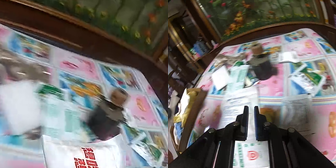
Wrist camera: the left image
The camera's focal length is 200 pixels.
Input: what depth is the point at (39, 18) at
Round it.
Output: 122 centimeters.
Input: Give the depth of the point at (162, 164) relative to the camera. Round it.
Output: 39 centimeters.
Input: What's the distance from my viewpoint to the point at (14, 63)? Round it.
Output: 37 centimeters.
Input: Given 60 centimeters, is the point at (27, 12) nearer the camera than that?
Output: No.
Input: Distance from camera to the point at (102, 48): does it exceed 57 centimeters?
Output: Yes.
